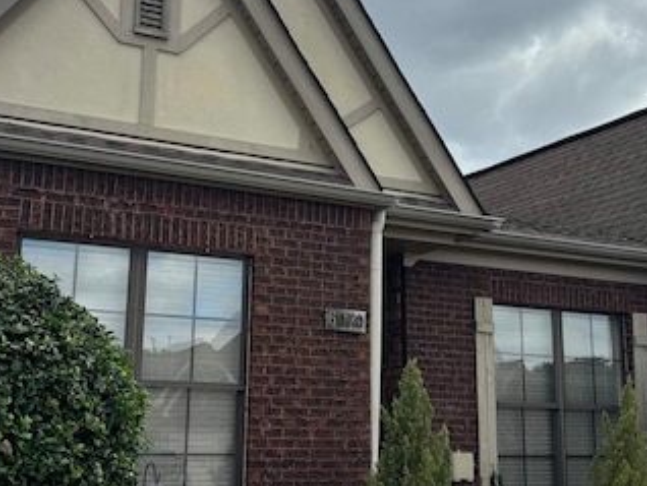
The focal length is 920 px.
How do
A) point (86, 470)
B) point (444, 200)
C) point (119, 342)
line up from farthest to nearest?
1. point (444, 200)
2. point (119, 342)
3. point (86, 470)

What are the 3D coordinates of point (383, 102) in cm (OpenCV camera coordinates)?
(60, -142, 922)

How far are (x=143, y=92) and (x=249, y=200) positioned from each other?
1.21 metres

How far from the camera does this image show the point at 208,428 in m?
7.01

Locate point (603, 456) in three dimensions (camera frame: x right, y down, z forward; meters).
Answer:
(2.61, 1.99, 8.75)

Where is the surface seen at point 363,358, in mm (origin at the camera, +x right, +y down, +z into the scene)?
(319, 935, 7508)

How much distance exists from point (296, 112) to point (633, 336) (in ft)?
15.8

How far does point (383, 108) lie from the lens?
363 inches

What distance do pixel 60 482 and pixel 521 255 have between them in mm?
6331

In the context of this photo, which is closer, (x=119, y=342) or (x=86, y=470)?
(x=86, y=470)

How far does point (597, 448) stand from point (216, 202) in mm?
5215

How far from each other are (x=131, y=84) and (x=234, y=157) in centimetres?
102

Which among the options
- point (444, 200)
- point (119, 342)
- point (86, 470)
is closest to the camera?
point (86, 470)

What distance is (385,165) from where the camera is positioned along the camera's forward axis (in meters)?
9.03

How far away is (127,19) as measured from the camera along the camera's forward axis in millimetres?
7313

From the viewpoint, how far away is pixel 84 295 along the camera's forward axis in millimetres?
6734

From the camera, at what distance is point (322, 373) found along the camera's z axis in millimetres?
7304

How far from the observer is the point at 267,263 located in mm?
7277

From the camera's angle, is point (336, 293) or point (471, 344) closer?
point (336, 293)

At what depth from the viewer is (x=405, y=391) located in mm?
6502

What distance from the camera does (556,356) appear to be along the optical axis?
9872mm

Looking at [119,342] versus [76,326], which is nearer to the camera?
[76,326]

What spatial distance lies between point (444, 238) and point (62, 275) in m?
3.78
